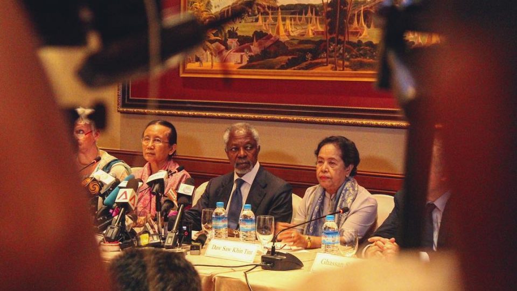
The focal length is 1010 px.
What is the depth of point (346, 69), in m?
5.44
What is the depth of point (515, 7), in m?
1.76
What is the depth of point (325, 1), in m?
5.33
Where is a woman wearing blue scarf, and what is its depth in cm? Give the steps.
Position in the image: (333, 196)
Opposite edges: (310, 248), (353, 142)
Apparent span = √((353 - 310)² + (248 - 142)²) = 114 px
Physical span ≈ 56.2 cm
Distance from the camera = focal length · physical span / apparent span = 1010 · 56.2 / 114 = 497.9 cm
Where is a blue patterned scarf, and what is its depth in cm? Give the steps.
Position in the image: (340, 202)
Opposite edges: (305, 232), (356, 181)
Apparent span = √((356 - 305)² + (232 - 181)²) = 72 px
Physical span ≈ 35.4 cm
Distance from the camera = focal length · physical span / apparent span = 1010 · 35.4 / 72 = 496.6 cm
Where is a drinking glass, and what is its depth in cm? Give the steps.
Position in the image: (265, 230)
Opposite edges: (264, 252), (265, 215)
Apparent span = √((265 - 264)² + (252 - 215)²) = 37 px
Physical span ≈ 16.3 cm
Distance from the camera = focal length · physical span / apparent span = 1010 · 16.3 / 37 = 444.9 cm
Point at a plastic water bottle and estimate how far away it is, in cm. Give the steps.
Position in the image: (246, 224)
Opposite edges: (246, 204), (246, 241)
Apparent span = 241 - 204 = 37 px
Physical span ≈ 16.8 cm
Distance from the camera = focal length · physical span / apparent span = 1010 · 16.8 / 37 = 458.6 cm
